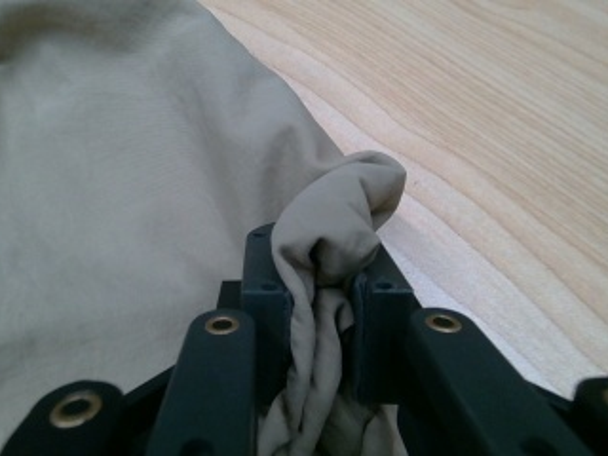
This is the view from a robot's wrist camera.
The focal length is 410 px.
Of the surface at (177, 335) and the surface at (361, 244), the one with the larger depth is the surface at (177, 335).
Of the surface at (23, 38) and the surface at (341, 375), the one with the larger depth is the surface at (23, 38).
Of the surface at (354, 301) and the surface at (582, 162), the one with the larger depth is the surface at (582, 162).
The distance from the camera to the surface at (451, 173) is fifteen centimetres.
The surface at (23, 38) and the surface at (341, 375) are eighteen centimetres apart.
